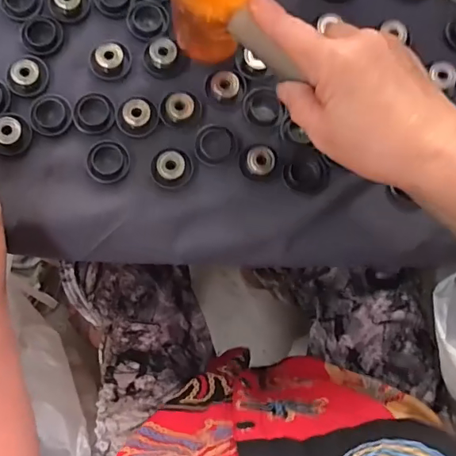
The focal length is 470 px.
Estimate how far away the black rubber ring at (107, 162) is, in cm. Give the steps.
Opposite edges: (86, 162), (129, 162)
True size: about 3.3 cm
Apparent size = 129 - 86 = 43 px
Depth = focal length * true size / apparent size = 470 * 3.3 / 43 = 36.1 cm
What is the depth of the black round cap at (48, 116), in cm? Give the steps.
Opposite edges: (50, 95), (50, 137)
True size: about 3.3 cm
Apparent size = 137 - 95 = 42 px
Depth = focal length * true size / apparent size = 470 * 3.3 / 42 = 36.9 cm
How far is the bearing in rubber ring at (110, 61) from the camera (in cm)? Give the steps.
Opposite edges: (90, 61), (130, 61)
True size: about 3.2 cm
Apparent size = 130 - 90 = 40 px
Depth = focal length * true size / apparent size = 470 * 3.2 / 40 = 37.6 cm
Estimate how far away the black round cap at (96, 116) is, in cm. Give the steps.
Opposite edges: (73, 114), (113, 114)
True size: about 3.2 cm
Apparent size = 113 - 73 = 40 px
Depth = focal length * true size / apparent size = 470 * 3.2 / 40 = 37.6 cm
